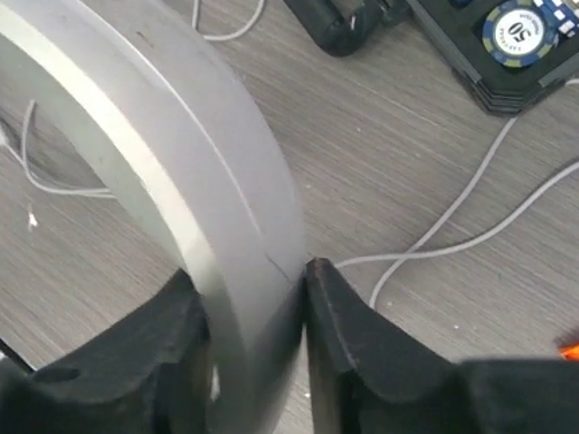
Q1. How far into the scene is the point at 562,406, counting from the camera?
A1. 3.4 centimetres.

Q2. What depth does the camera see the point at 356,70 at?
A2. 41.1 centimetres.

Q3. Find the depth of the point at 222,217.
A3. 10.7 centimetres.

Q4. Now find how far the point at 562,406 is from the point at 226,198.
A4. 8.1 centimetres.

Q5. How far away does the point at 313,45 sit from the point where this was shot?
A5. 42.1 centimetres.

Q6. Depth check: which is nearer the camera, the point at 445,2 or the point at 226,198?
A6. The point at 226,198.

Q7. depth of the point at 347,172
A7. 41.1 centimetres.

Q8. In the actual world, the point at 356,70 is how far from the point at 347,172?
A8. 7.3 centimetres.

